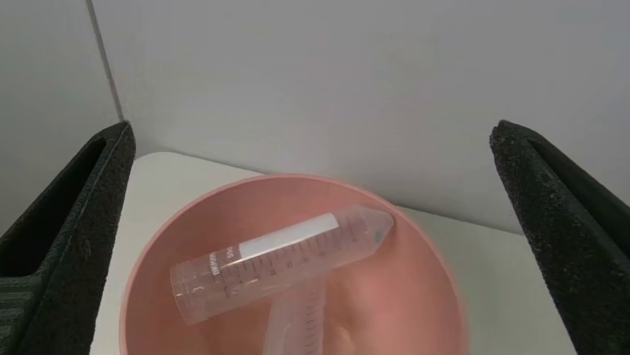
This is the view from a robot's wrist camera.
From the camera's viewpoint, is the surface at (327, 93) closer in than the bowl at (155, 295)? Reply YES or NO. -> NO
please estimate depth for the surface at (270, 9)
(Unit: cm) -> 26.4
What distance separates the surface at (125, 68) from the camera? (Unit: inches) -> 12.8
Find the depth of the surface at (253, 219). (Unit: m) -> 0.266
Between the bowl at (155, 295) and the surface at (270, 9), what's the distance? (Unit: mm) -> 170
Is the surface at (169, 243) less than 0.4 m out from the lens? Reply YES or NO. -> YES
